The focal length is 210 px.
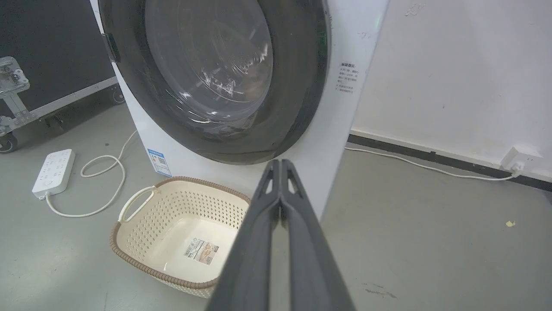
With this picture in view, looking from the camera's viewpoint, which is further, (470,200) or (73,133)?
(73,133)

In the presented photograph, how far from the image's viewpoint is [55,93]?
35.11 inches

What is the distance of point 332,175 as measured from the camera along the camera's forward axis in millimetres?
478

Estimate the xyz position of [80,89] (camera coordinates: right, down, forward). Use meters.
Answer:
(-0.951, -0.319, 0.989)

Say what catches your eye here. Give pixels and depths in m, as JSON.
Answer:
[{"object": "door", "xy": [207, 73], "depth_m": 0.496}]

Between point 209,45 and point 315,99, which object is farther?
point 209,45

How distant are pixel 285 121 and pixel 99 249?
648 mm

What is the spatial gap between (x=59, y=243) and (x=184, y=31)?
0.702 metres

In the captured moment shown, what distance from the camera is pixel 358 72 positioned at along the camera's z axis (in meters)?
0.335

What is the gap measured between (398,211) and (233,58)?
2.341ft

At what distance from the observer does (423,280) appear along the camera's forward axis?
1.811 ft

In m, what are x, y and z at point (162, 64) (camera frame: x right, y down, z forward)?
(-0.268, -0.214, 0.494)

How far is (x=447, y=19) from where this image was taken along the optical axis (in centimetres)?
64.5

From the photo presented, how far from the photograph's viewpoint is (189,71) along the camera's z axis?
20.04 inches

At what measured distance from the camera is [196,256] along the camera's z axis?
1.881 ft

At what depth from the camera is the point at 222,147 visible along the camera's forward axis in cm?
49.7

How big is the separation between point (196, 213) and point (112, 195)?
339 mm

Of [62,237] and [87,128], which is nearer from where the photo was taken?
[62,237]
